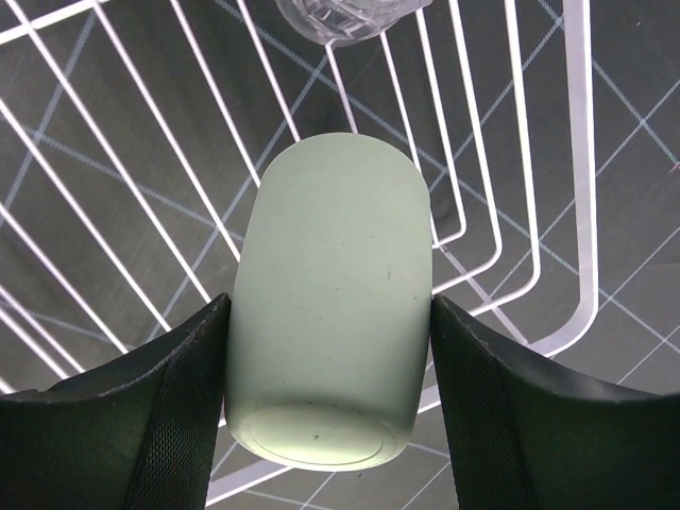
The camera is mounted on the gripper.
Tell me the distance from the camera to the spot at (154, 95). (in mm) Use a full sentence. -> The range from the camera to the spot at (154, 95) is 221 millimeters.
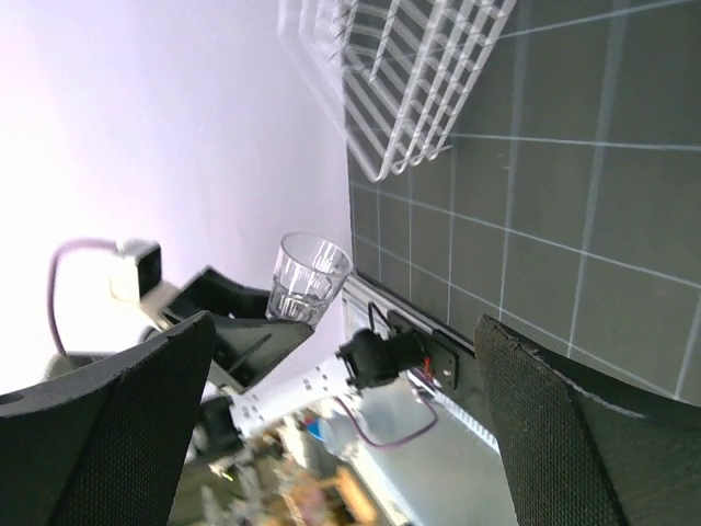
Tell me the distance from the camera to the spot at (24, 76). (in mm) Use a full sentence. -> The range from the camera to the spot at (24, 76) is 643 millimeters.
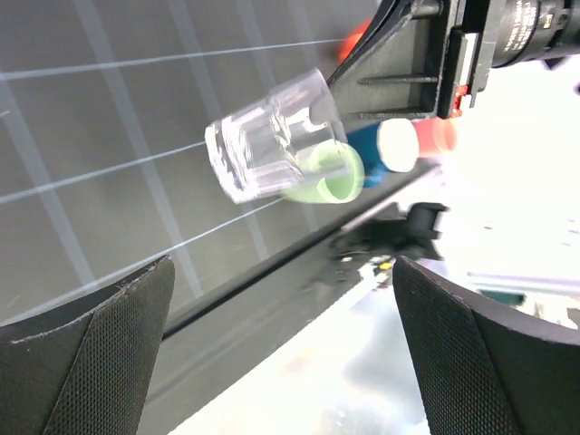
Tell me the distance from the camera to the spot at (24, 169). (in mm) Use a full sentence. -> The range from the camera to the spot at (24, 169) is 339 millimeters.
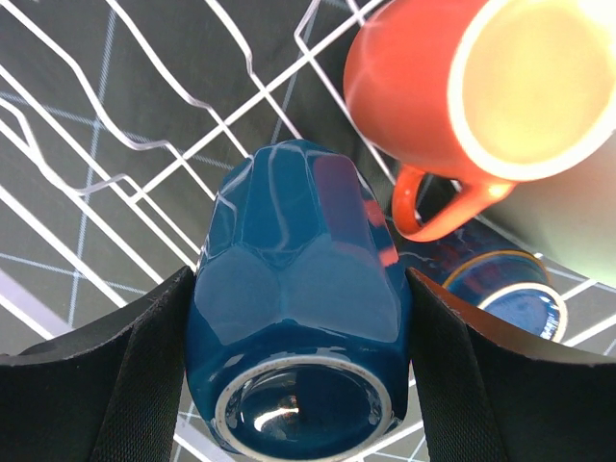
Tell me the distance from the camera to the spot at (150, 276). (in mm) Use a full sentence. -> The range from the camera to the spot at (150, 276) is 267 millimeters.
